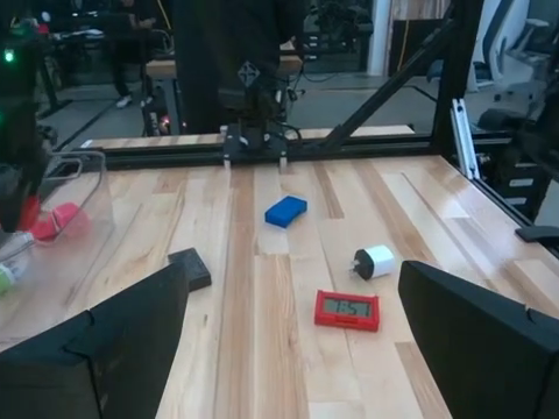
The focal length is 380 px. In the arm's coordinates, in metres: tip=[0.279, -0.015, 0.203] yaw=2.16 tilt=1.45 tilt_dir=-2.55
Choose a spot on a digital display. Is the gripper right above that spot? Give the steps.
Digital display: at (348, 307)
Going straight down, the gripper lands: below the picture
Error right in the picture ≈ 0.066 m
Error up in the picture ≈ 0.208 m
Picture right, in the arm's axes = (cos(yaw), sin(yaw)) = (cos(2.16), sin(2.16)) = (-0.556, 0.831)
Picture up, in the arm's axes = (-sin(yaw), cos(yaw)) = (-0.831, -0.556)
Move = error right × picture right + error up × picture up = 0.066 × (-0.556, 0.831) + 0.208 × (-0.831, -0.556) = (-0.210, -0.061) m
New position = tip + move = (0.279, -0.015) + (-0.210, -0.061) = (0.069, -0.076) m
Length of the move = √((-0.210)² + (-0.061)²) = 0.219 m
Lined up (within 0.02 m)? 0.219 ≥ 0.02, so no
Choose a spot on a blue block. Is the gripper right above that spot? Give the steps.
Blue block: at (289, 208)
Going straight down, the gripper lands: below the picture
Error right in the picture ≈ 0.018 m
Error up in the picture ≈ 0.412 m
Picture right, in the arm's axes = (cos(yaw), sin(yaw)) = (cos(2.16), sin(2.16)) = (-0.556, 0.831)
Picture up, in the arm's axes = (-sin(yaw), cos(yaw)) = (-0.831, -0.556)
Move = error right × picture right + error up × picture up = 0.018 × (-0.556, 0.831) + 0.412 × (-0.831, -0.556) = (-0.352, -0.214) m
New position = tip + move = (0.279, -0.015) + (-0.352, -0.214) = (-0.073, -0.229) m
Length of the move = √((-0.352)² + (-0.214)²) = 0.412 m
Lined up (within 0.02 m)? 0.412 ≥ 0.02, so no
